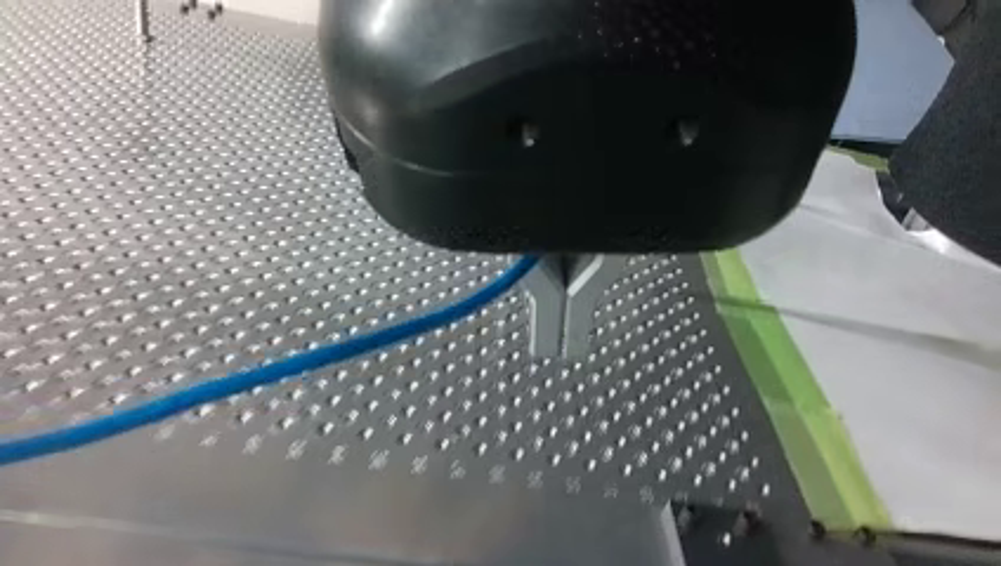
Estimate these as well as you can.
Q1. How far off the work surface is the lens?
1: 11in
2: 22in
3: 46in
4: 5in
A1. 1: 11in

